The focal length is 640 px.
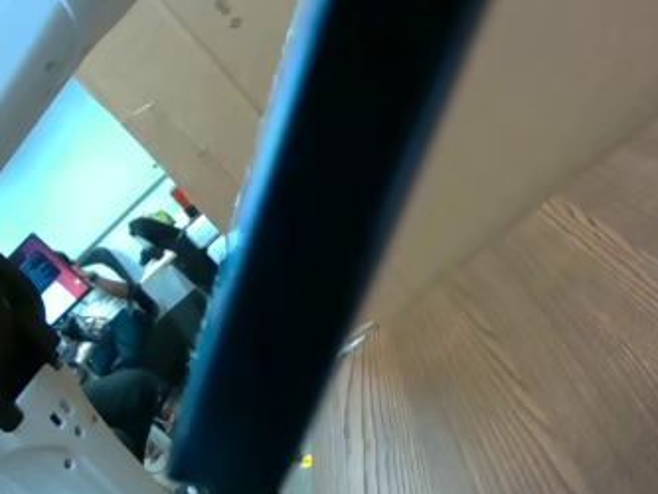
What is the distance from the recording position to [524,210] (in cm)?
89.9

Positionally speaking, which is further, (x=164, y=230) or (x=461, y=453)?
(x=164, y=230)

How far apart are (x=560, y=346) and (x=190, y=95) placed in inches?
20.46

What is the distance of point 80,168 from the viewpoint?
11.615ft

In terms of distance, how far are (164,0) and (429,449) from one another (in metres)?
0.595

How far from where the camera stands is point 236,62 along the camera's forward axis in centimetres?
80.5

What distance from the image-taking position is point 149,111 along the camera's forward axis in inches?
32.03

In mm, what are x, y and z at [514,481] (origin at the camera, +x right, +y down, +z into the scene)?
(152, 194, 541)

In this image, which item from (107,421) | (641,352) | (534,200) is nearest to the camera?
(641,352)

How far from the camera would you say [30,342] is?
12.21 inches

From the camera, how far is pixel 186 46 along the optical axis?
0.792m

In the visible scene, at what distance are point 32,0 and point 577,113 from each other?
79.5cm

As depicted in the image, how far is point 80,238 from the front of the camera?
11.972 feet

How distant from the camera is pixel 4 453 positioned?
0.287m

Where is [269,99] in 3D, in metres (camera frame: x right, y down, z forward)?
(-0.078, -0.187, 0.826)

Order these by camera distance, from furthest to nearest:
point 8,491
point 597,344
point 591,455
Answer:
point 597,344
point 591,455
point 8,491

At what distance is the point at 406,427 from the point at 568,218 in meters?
0.326

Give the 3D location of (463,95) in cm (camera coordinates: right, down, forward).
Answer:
(16.7, -19.1, 85.5)

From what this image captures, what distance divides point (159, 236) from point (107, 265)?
49.7 centimetres

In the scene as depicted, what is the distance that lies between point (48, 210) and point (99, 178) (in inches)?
14.52

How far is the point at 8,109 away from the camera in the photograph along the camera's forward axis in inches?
8.58

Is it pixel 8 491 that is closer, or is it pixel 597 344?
pixel 8 491

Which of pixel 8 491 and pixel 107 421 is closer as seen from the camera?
pixel 8 491
